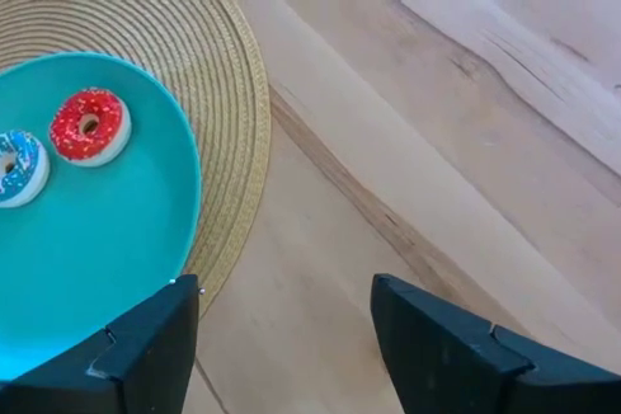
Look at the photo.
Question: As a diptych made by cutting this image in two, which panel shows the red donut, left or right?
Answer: Left.

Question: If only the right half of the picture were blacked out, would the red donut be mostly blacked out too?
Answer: No.

